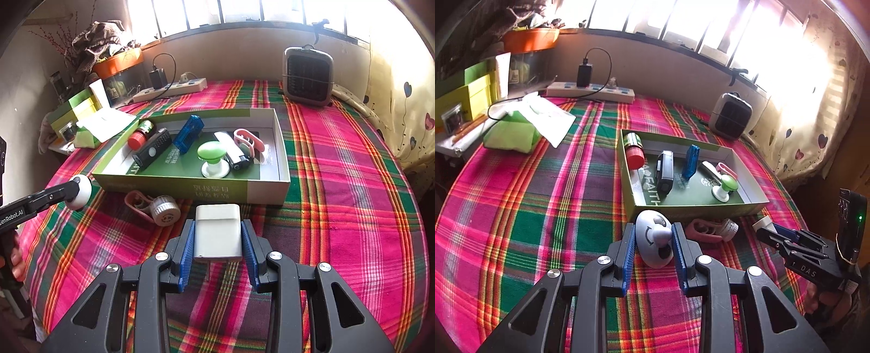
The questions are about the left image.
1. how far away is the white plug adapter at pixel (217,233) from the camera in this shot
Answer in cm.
10.9
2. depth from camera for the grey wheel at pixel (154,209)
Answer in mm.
148
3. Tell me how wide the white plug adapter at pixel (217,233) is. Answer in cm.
3.1
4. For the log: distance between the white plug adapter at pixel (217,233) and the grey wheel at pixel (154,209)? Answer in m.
0.071
